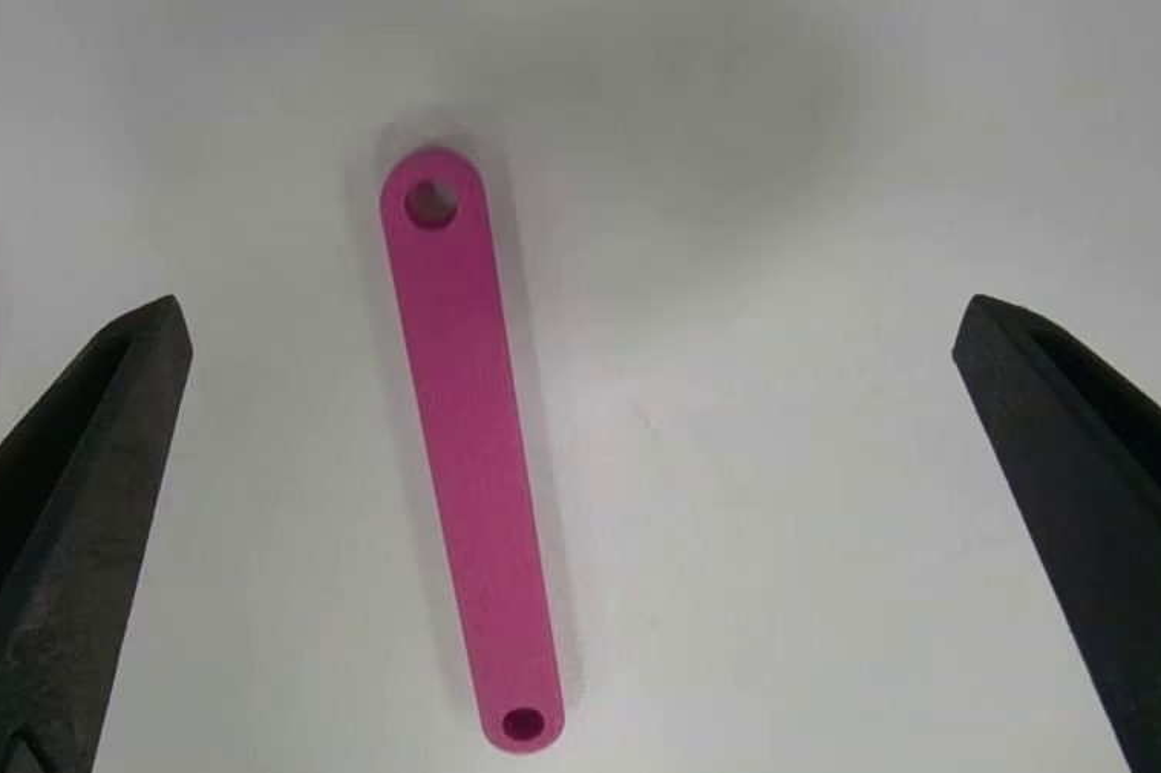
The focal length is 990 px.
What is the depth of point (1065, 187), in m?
0.18
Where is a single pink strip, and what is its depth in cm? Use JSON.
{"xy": [470, 441], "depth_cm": 18.7}
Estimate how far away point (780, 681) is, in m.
0.22
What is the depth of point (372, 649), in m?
0.21
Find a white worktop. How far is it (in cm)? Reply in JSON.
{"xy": [838, 516], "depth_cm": 20.2}
